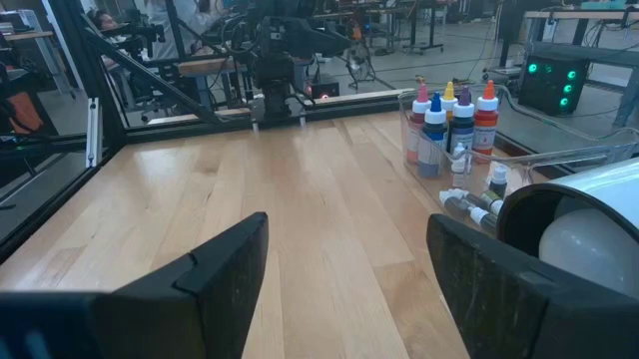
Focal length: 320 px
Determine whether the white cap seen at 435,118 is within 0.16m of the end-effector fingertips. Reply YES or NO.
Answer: NO
